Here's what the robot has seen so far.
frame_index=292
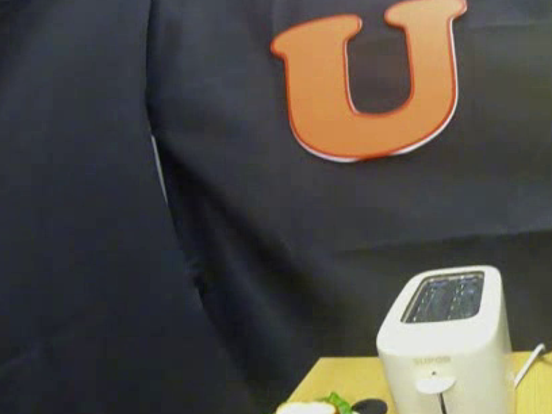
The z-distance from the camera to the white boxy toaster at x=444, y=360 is 328 mm.
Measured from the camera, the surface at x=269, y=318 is 755 mm away.
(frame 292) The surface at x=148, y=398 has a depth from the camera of 655 mm.
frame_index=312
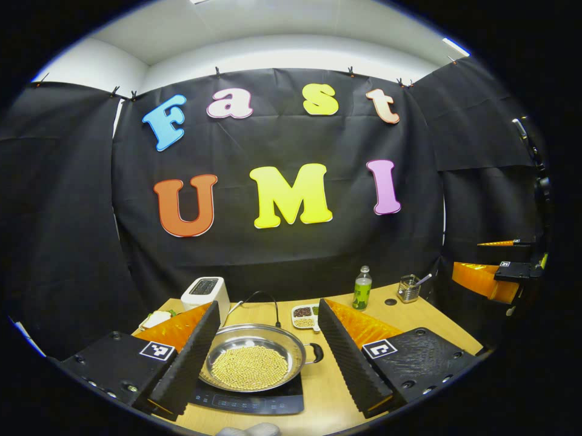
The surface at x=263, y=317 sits 623 mm from the camera.
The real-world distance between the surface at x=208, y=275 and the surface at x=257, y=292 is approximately 236 mm.
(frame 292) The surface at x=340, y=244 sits 671 mm from the camera.
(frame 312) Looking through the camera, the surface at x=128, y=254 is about 699 mm away.
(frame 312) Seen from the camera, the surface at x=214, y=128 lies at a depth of 745 mm.
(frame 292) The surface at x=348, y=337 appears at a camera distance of 688 mm.
